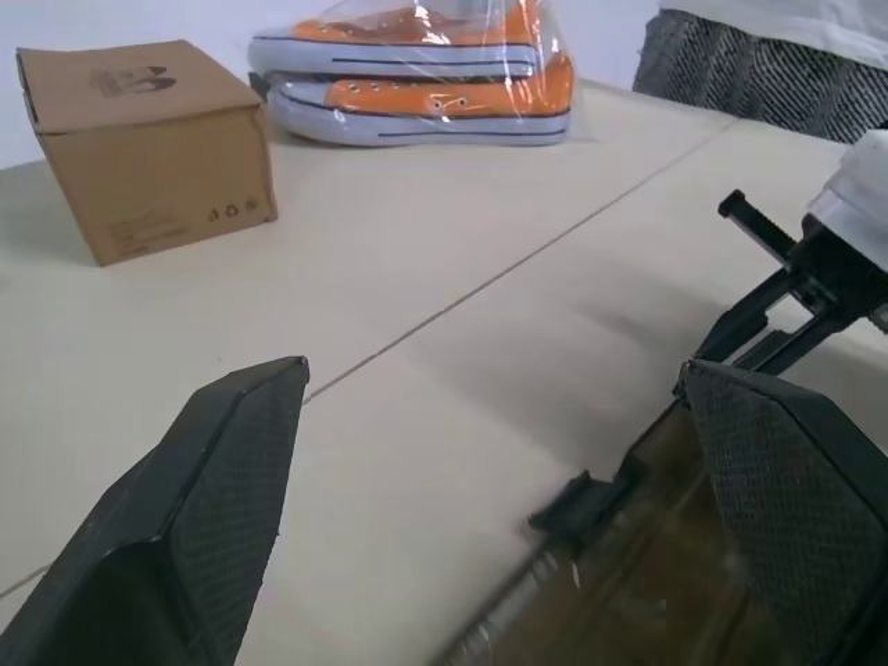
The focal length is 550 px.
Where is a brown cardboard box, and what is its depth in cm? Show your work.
Position in the image: (146, 139)
Endpoints: (48, 161), (261, 104)
Apparent span = √((261 − 48)² + (161 − 104)²) = 220 px
True span ≈ 12.2 cm
Depth = focal length × true span / apparent span = 550 × 12.2 / 220 = 30.5 cm
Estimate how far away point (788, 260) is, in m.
0.218
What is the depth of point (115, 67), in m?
0.395
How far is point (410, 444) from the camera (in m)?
0.234
